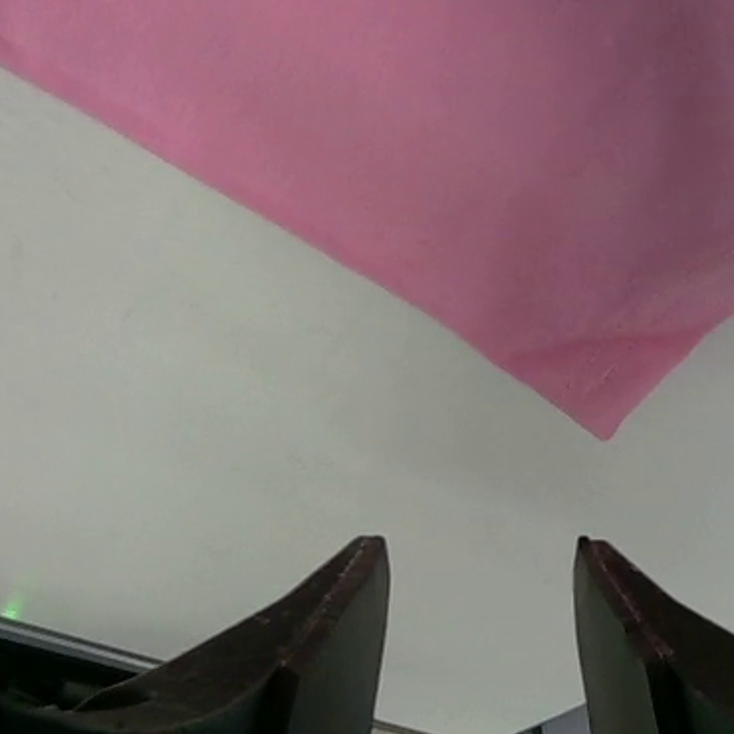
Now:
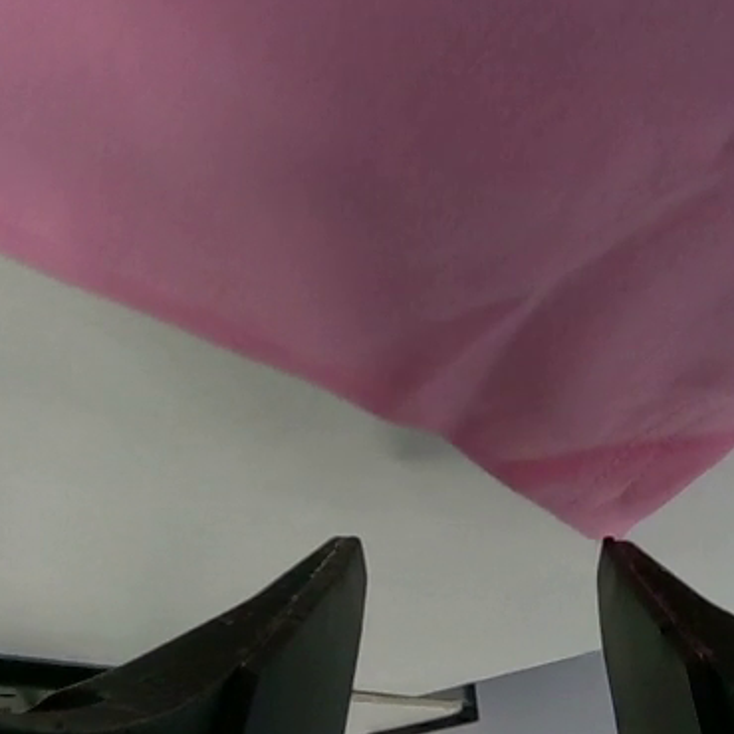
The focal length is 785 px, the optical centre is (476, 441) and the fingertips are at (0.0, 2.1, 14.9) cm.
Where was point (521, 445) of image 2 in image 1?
[521, 337]
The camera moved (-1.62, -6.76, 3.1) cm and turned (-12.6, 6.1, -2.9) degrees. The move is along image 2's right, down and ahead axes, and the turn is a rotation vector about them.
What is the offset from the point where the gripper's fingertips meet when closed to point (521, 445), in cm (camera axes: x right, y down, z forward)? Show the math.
Match in image 1: (521, 337)
Lens distortion: small
Without the rotation = (521, 337) rotated by (12.6, -6.1, 2.9) degrees = (447, 154)
Parallax in y = 154 − 445 = -291 px
Pixels from centre = 154 − 441 = -287 px
Depth = (focal length × move down − pixels from centre × move ahead) ÷ parallax = (785 × (-6.76) − (-287) × 3.1) ÷ (-291) = (-5306.6 − (-889.7)) ÷ (-291) = -4416.9 ÷ (-291) = 15.2 cm
Right of the camera = (x − centre x) × depth ÷ focal length = (521 − 476) × 15.2 ÷ 785 = 0.9 cm
Down from the camera = (y − centre y) × depth ÷ focal length = (445 − 441) × 15.2 ÷ 785 = 0.1 cm
Offset = (right, down, depth) − fingertips = (0.9, 0.1, 15.2) − (0.0, 2.1, 14.9) = (0.9, -2.0, 0.3) cm
Between the fingers? no
